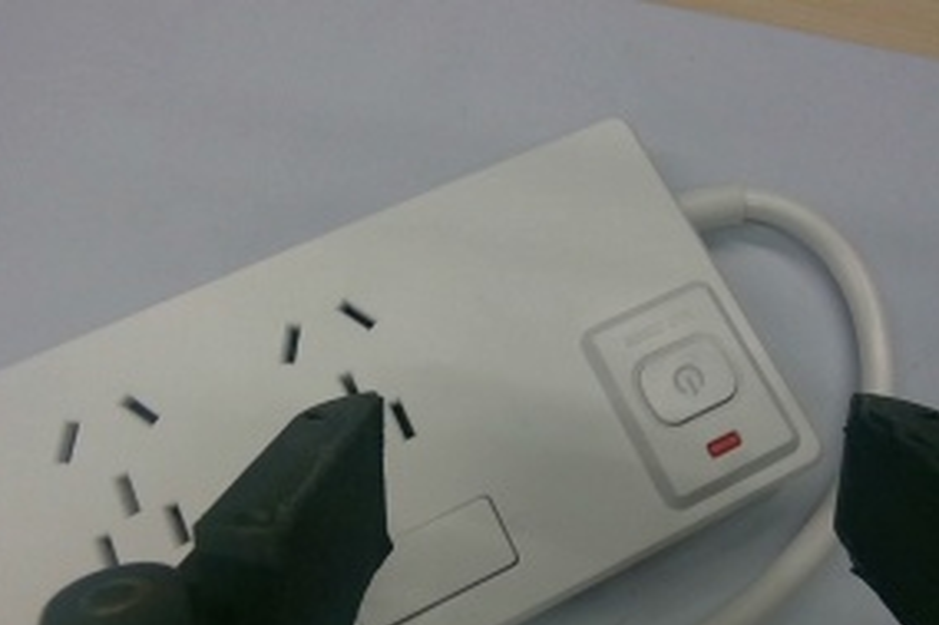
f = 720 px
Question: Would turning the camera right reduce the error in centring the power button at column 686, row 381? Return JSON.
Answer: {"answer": "yes"}

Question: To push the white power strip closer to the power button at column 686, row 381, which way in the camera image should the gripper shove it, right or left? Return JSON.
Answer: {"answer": "right"}

